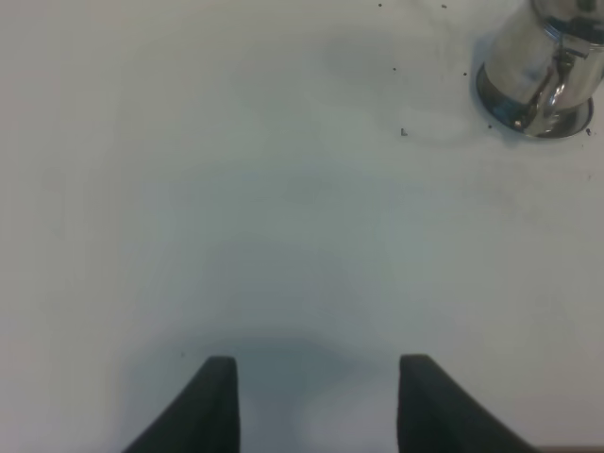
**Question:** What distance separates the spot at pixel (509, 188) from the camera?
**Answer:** 16.4 inches

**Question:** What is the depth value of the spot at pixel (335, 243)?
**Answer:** 15.1 inches

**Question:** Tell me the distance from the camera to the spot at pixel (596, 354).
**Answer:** 14.2 inches

